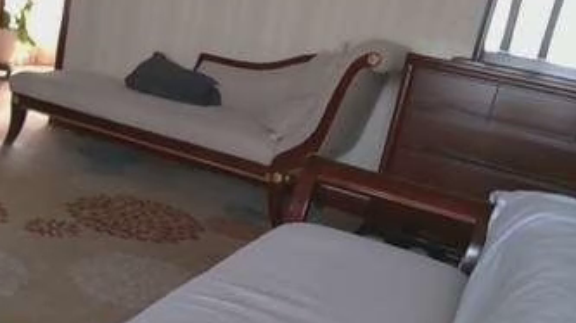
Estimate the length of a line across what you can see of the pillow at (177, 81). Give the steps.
Actual span ≈ 43.4 cm
Endpoints: (136, 67), (218, 95)
Span in pixels = √((218 − 136)² + (95 − 67)²) = 87 px
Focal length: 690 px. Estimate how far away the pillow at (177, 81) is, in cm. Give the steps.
Distance = focal length × actual span ÷ span in pixels = 690 × 43.4 ÷ 87 = 344.2 cm
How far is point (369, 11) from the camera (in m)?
3.288
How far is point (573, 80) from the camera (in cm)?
292.9
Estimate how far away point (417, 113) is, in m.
2.894
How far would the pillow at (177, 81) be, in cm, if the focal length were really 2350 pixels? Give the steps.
Distance = focal length × actual span ÷ span in pixels = 2350 × 43.4 ÷ 87 = 1172.3 cm
